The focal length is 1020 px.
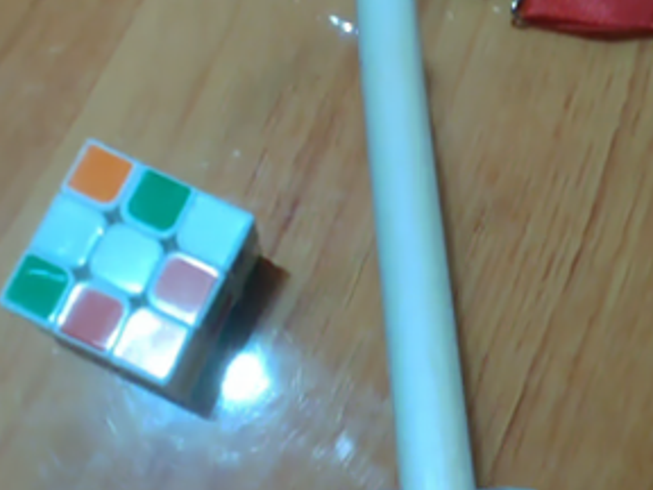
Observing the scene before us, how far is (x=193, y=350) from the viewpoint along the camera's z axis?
0.29m

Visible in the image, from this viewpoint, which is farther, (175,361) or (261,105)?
(261,105)

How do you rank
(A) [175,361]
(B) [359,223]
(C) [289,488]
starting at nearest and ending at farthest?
(A) [175,361]
(C) [289,488]
(B) [359,223]

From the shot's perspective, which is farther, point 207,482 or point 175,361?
point 207,482

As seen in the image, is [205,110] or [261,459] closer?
[261,459]

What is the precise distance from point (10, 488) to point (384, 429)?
12.3 centimetres

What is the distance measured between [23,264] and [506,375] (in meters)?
0.16

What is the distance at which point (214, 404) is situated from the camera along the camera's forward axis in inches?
13.07

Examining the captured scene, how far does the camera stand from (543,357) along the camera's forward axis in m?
0.34

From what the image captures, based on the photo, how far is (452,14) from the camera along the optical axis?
0.37m

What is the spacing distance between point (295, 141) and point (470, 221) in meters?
0.07

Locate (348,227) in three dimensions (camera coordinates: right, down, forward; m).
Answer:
(0.007, -0.006, 0.347)

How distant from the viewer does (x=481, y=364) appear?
336 millimetres

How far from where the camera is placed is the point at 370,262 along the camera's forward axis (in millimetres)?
344

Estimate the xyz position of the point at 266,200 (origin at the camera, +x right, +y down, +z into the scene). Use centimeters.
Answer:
(-2.0, -1.5, 34.9)

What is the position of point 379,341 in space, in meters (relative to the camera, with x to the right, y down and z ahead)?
(0.018, 0.032, 0.338)

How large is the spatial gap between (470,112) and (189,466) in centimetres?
15.2

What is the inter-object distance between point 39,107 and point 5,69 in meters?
0.02

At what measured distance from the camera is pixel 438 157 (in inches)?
13.89

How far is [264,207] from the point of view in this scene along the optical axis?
349 mm

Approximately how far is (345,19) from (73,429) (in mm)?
169

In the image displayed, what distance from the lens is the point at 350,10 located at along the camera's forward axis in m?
0.37

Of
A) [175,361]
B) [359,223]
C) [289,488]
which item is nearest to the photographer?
[175,361]
